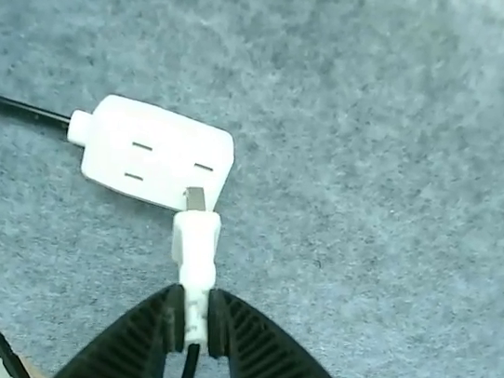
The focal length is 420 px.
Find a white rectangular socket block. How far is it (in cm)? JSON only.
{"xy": [146, 153], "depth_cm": 13.9}
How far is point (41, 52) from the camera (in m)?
0.14
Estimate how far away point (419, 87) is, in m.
0.15
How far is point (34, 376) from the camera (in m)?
0.23
